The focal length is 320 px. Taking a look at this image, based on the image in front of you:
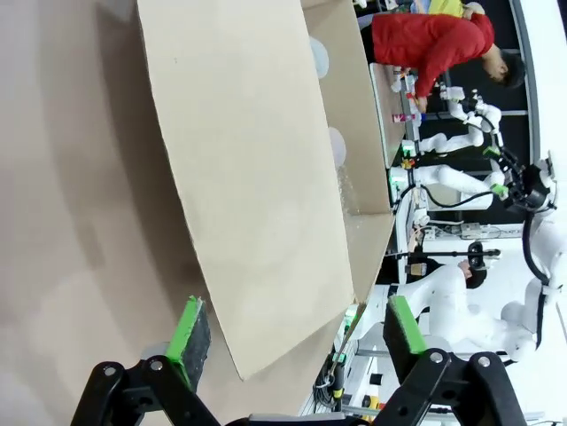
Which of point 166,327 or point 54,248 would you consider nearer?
point 54,248

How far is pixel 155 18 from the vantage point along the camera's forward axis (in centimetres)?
14.7

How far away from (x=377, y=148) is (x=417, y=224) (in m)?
2.541

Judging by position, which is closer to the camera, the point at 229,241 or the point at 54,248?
the point at 54,248

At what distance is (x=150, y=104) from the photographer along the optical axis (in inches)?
8.26

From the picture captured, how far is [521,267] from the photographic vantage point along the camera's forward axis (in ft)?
11.582

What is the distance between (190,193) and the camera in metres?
0.175

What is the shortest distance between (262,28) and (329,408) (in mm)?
990

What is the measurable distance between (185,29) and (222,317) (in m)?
0.177

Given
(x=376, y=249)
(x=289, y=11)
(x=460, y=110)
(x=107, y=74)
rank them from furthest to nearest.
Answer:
1. (x=460, y=110)
2. (x=376, y=249)
3. (x=289, y=11)
4. (x=107, y=74)

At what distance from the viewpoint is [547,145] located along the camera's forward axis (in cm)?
324.0

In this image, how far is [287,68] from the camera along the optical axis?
0.680 ft

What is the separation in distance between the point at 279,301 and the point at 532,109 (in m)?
4.706

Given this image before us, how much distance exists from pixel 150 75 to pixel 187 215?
0.264 feet

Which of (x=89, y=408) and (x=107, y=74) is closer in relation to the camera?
(x=89, y=408)

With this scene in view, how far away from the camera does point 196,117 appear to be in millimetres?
172

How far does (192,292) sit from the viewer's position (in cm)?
24.5

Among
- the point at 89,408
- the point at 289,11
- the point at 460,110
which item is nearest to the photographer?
the point at 89,408

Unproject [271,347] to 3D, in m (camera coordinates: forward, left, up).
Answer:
(0.223, 0.009, -0.095)

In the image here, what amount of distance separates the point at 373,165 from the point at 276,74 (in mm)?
316

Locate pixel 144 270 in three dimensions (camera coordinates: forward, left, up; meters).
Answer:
(0.206, 0.096, -0.036)

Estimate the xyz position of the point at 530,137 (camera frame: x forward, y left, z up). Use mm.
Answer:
(3365, -3371, 1101)

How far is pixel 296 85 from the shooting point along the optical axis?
0.701ft
